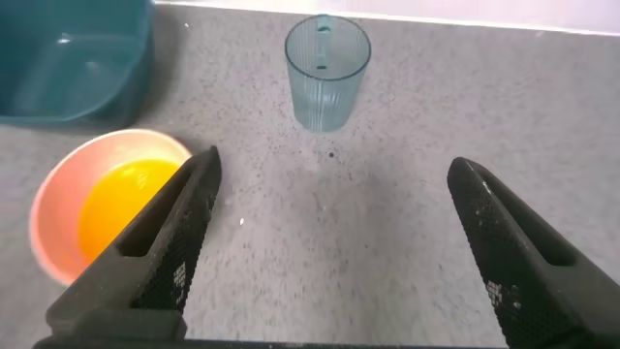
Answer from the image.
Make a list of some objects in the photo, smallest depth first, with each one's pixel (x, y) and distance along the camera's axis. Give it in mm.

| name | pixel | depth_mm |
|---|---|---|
| pink bowl | [56, 207] | 289 |
| orange liquid | [115, 200] | 327 |
| clear glass cup | [327, 57] | 366 |
| teal plastic container | [76, 64] | 423 |

